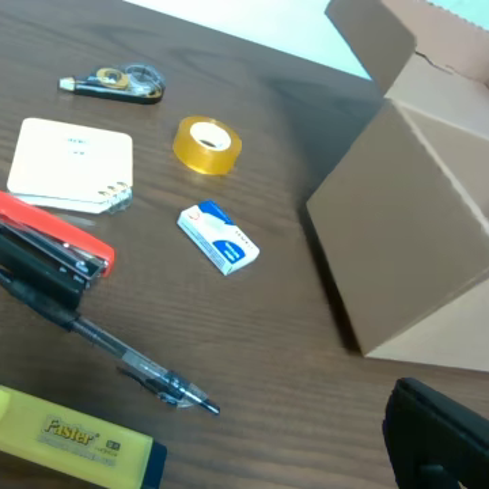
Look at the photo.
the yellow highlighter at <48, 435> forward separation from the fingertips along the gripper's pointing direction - 63mm.
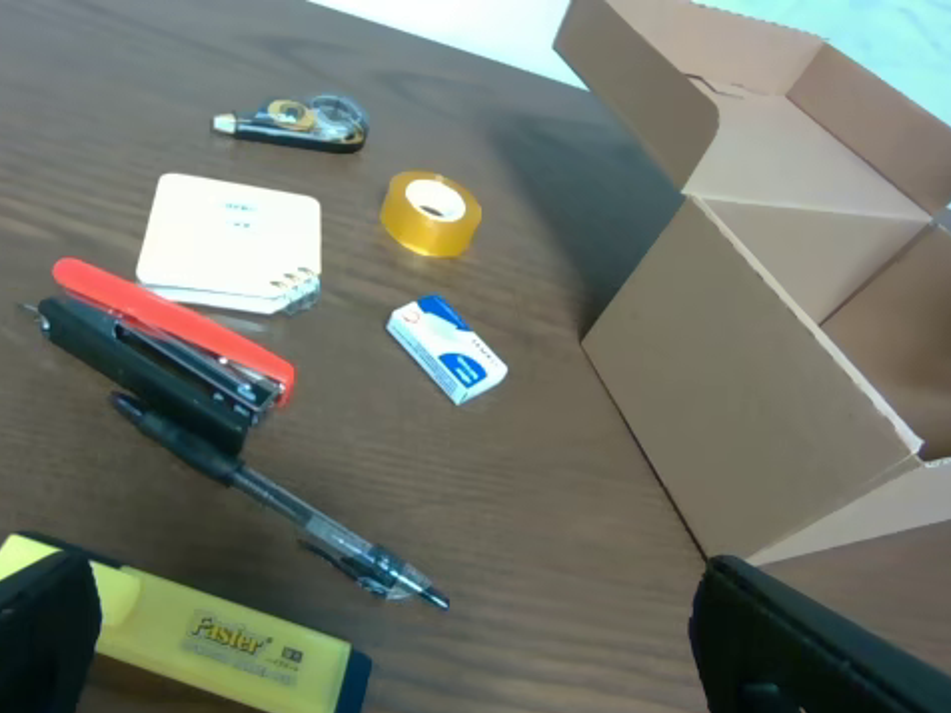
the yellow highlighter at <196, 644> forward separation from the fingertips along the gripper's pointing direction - 62mm.
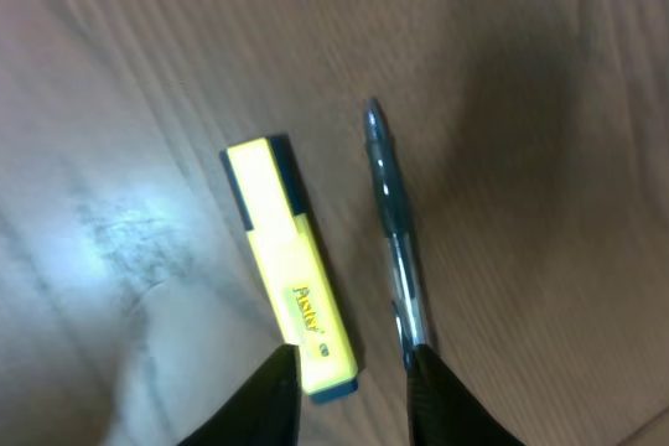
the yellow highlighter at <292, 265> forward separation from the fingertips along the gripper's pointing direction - 69mm.
